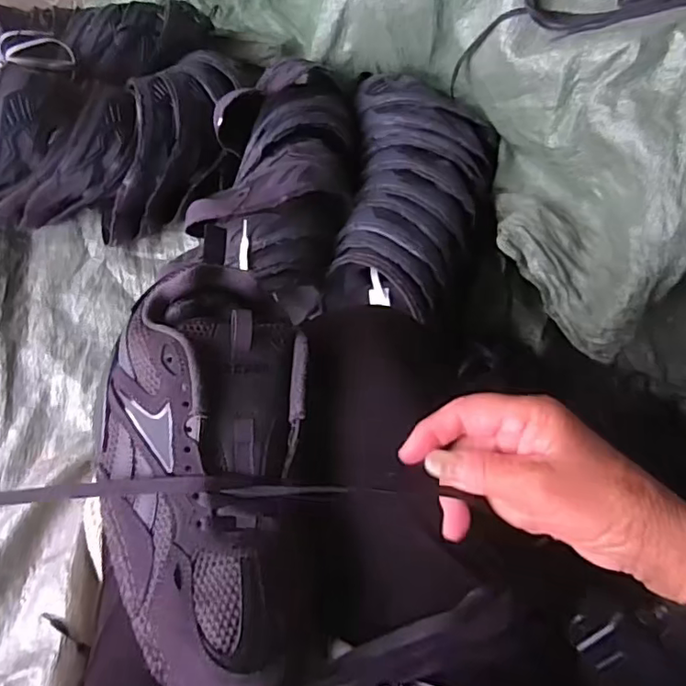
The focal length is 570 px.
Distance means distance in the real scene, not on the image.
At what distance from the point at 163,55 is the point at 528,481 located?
721mm

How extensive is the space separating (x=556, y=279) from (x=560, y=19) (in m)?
0.296

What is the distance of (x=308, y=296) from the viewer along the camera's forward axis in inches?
29.05

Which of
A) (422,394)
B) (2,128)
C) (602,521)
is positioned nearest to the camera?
(602,521)

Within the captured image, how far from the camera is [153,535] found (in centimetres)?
32.0

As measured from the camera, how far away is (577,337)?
0.688 m

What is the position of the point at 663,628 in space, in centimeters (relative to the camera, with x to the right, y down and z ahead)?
(14.8, 13.1, 31.9)

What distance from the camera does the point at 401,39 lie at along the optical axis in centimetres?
75.5

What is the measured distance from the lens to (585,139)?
0.657 m

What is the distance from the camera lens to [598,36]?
1.984ft

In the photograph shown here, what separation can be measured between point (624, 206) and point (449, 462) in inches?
16.98

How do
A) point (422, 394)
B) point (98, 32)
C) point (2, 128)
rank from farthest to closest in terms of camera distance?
point (98, 32), point (2, 128), point (422, 394)

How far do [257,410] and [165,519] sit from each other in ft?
0.250

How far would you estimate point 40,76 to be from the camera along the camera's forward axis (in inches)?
23.39

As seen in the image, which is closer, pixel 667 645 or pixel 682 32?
pixel 667 645

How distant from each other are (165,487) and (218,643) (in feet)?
0.260

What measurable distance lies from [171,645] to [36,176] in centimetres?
55.7

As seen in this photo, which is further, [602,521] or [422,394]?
[422,394]

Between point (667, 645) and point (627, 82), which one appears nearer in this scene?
point (667, 645)

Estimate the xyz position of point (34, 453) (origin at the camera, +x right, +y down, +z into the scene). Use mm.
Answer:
(-396, 137, 704)

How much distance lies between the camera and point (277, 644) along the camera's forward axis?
0.323 m

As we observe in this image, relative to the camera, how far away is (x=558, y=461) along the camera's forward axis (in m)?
0.314

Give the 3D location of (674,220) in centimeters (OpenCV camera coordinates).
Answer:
(32.7, -13.0, 60.9)
